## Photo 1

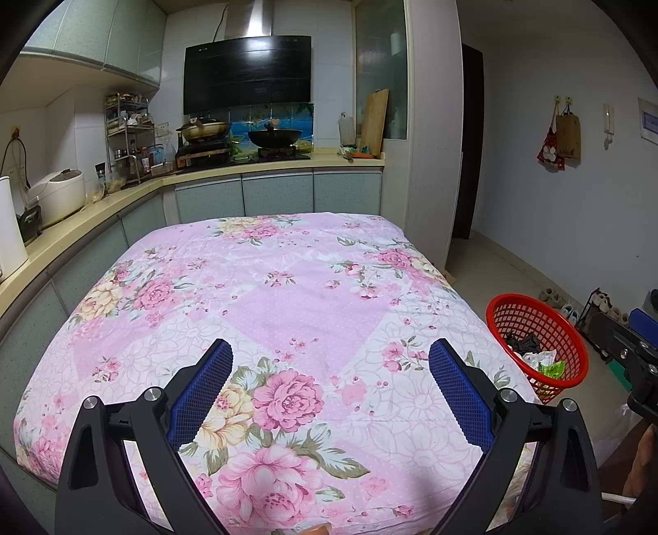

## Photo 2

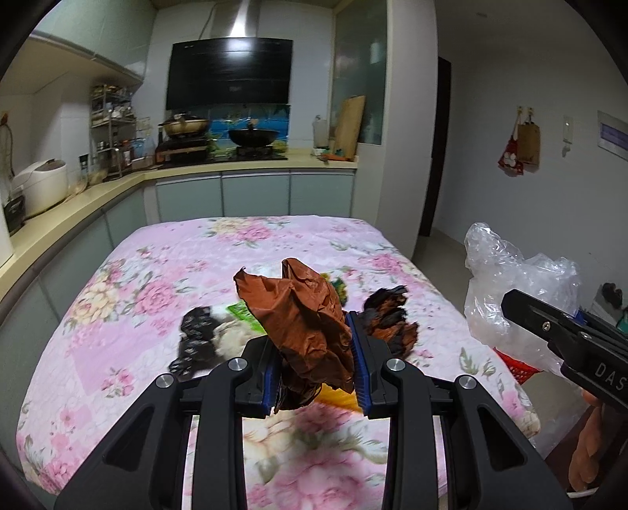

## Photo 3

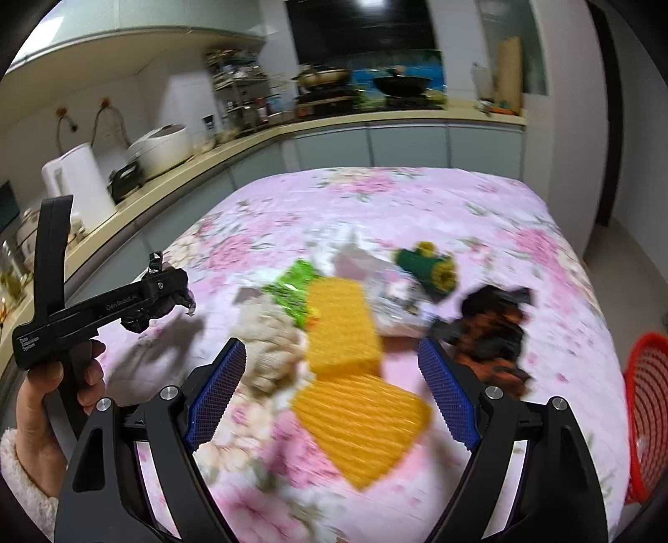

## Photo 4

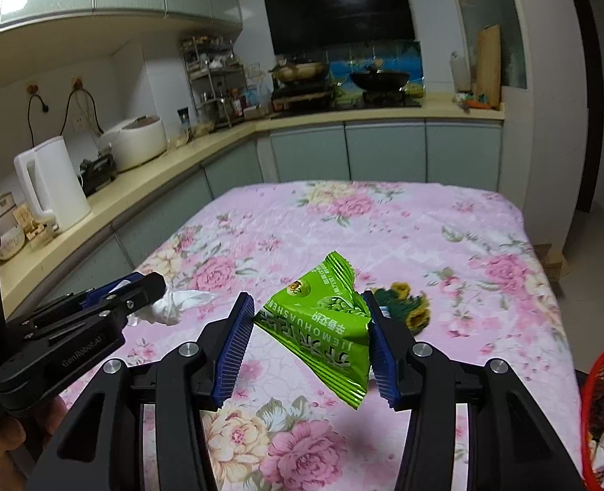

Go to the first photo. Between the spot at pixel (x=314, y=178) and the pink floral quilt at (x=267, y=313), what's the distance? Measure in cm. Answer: approx 106.1 centimetres
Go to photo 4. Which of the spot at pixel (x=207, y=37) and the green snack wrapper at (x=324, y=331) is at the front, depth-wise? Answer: The green snack wrapper at (x=324, y=331) sits closer.
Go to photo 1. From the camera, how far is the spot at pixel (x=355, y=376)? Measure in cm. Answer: That's 22.7 centimetres.
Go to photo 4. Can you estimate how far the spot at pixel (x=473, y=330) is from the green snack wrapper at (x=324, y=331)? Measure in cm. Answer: Close to 21.6 centimetres.
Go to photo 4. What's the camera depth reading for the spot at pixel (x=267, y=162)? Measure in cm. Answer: About 129.0 centimetres.
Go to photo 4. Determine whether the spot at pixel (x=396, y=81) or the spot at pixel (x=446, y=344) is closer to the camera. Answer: The spot at pixel (x=446, y=344) sits closer.
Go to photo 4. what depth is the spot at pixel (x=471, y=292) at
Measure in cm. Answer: The camera is 25.9 centimetres from the spot at pixel (x=471, y=292).
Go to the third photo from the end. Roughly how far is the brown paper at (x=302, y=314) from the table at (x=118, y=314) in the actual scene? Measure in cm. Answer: Approximately 35.1 centimetres.
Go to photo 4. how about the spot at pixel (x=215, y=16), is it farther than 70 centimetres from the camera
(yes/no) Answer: yes
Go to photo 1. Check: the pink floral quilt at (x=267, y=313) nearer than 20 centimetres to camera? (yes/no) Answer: no
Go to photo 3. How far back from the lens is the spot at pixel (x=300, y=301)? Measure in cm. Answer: 20.4 centimetres or so.
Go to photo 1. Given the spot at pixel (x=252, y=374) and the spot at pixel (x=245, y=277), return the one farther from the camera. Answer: It would be the spot at pixel (x=245, y=277).
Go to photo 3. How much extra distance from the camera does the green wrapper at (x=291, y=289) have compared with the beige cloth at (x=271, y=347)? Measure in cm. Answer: My estimate is 4.9 centimetres.
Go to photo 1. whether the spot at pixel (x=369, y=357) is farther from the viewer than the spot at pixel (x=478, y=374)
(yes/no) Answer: yes
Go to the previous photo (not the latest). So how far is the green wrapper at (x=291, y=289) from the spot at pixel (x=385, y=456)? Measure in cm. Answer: About 14.9 centimetres.
